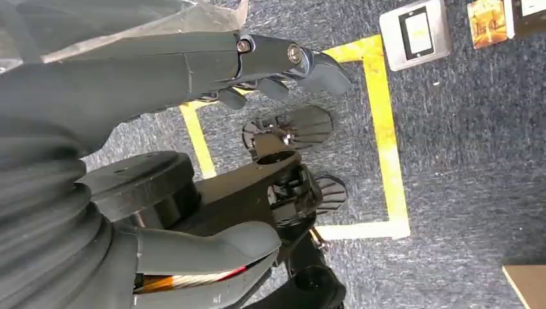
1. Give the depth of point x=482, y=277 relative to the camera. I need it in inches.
25.8 in
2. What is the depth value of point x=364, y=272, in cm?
75.0 cm
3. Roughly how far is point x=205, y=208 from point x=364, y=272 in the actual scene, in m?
0.672 m
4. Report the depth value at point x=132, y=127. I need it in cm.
83.4 cm
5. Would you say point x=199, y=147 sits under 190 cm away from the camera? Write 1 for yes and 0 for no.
1
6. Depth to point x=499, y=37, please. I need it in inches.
19.9 in
